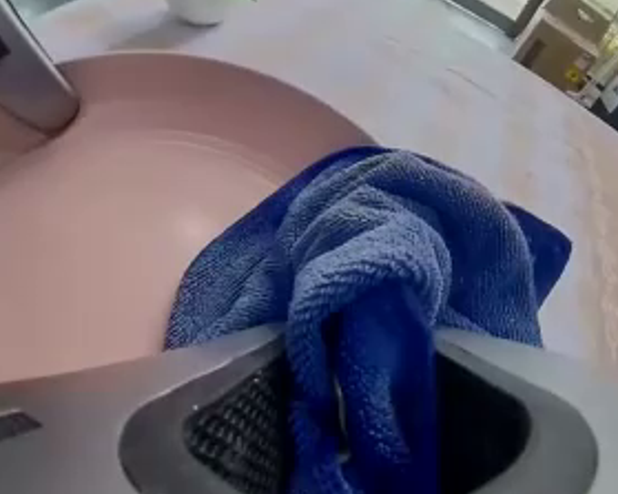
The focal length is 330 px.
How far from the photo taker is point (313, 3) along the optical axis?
0.916 ft

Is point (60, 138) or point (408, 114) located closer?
point (60, 138)

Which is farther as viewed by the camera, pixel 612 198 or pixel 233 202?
pixel 612 198

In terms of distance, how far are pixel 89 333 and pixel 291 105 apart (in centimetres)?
13.7

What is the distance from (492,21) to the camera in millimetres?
2235

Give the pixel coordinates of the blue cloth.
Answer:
(375, 244)

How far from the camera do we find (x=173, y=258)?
14.5 cm

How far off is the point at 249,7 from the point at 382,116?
162mm

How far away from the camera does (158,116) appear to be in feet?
0.534

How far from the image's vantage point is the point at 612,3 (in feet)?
5.058

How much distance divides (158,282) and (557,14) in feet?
9.201

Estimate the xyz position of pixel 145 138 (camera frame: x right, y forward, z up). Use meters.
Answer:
(-0.086, 0.162, 0.052)

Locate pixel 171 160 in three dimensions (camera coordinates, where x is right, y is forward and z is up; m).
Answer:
(-0.070, 0.163, 0.041)

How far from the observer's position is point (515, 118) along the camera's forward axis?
0.270 meters

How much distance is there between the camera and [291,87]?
16.0 centimetres

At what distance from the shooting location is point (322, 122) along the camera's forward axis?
0.163m

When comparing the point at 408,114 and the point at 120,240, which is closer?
the point at 120,240

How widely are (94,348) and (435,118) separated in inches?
10.06
